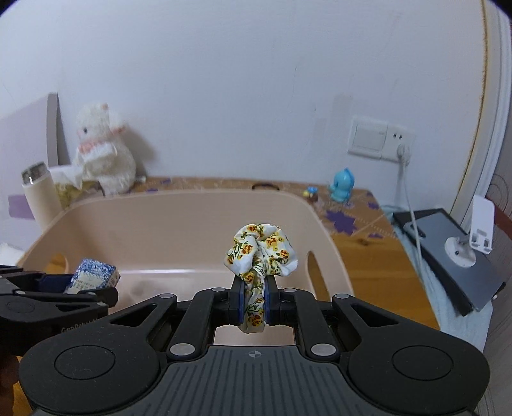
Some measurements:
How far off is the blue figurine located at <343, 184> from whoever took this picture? around 46.6cm
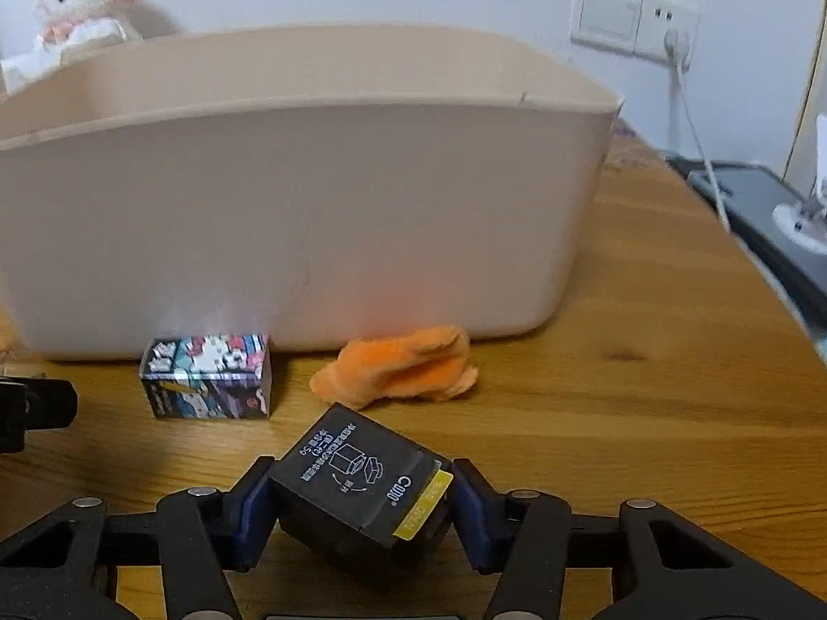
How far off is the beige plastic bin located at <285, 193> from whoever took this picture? around 16.8cm
